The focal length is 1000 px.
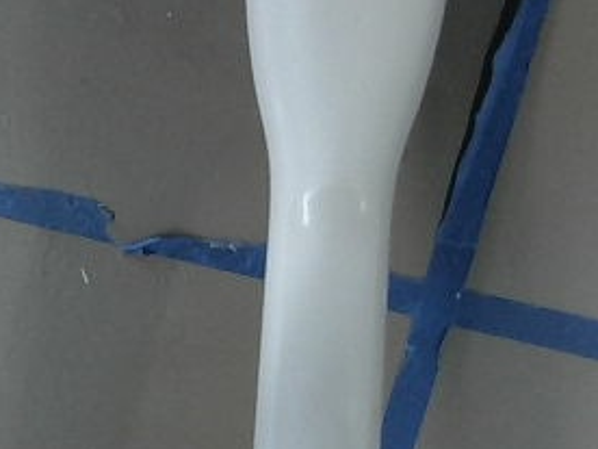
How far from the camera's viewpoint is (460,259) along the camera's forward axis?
251 mm

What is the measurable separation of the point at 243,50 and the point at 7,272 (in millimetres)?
81

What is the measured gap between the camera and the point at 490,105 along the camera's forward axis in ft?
0.80

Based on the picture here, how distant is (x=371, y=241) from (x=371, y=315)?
1.4cm

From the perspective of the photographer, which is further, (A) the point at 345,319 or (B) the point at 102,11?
(B) the point at 102,11

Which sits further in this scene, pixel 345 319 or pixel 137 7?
pixel 137 7

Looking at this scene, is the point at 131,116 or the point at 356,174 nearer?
the point at 356,174

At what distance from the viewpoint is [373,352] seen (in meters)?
0.18

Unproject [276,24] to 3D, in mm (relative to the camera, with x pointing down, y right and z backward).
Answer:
(-37, -4, -187)

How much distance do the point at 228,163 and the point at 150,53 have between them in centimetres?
3.2

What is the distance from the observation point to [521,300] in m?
0.25

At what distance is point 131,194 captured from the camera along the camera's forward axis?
24.6 centimetres

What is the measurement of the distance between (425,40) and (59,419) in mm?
139

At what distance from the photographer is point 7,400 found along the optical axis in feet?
0.84

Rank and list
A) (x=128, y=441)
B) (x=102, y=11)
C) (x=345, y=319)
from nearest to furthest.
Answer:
(x=345, y=319), (x=102, y=11), (x=128, y=441)

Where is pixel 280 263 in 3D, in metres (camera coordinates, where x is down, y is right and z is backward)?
(0.007, -0.004, -0.188)

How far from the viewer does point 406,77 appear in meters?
0.19

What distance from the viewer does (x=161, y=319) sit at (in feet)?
0.83

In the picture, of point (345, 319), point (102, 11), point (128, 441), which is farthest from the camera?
point (128, 441)

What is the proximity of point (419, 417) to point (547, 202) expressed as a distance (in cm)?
6.2

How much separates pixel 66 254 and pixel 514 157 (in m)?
0.11

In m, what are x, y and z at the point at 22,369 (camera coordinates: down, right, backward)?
(0.038, -0.072, -0.254)

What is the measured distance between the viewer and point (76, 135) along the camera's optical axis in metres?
0.24
